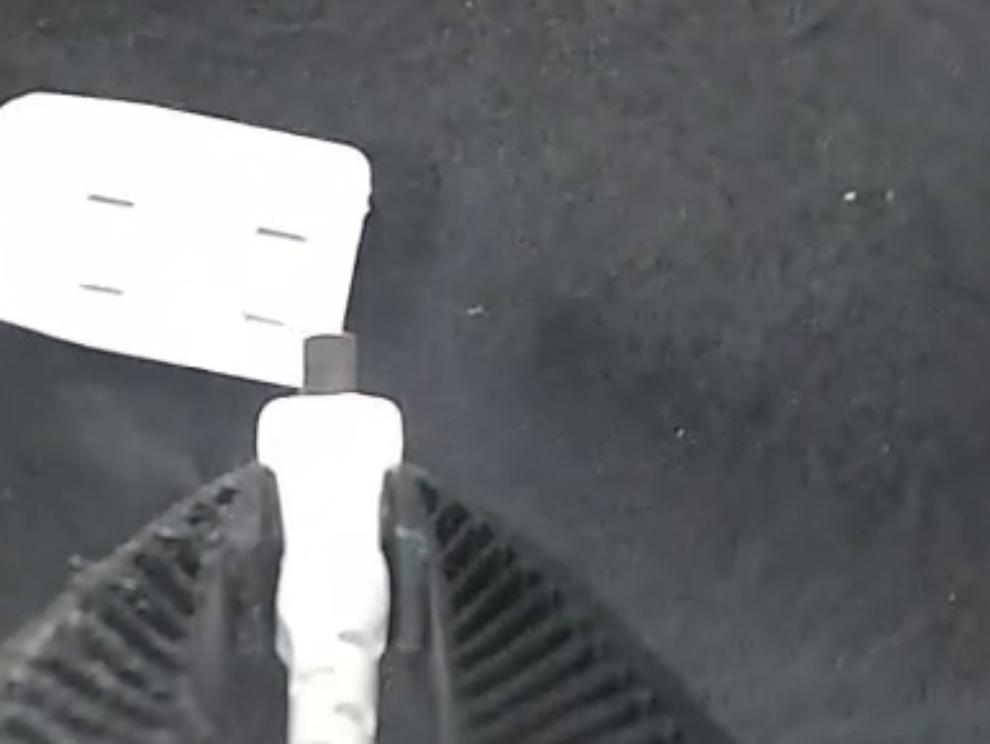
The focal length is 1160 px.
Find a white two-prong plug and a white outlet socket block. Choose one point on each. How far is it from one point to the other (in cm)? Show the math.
White two-prong plug: at (332, 570), depth: about 12.6 cm
White outlet socket block: at (160, 237), depth: about 14.4 cm
Difference across the image: about 4.4 cm
Depth difference = 14.4 - 12.6 = 1.8 cm
Total distance = sqrt(difference across the image^2 + depth difference^2) = sqrt(4.4^2 + 1.8^2) = 4.8 cm
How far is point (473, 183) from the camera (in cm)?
16.0
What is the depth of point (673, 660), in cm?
18.8
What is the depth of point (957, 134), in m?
0.156
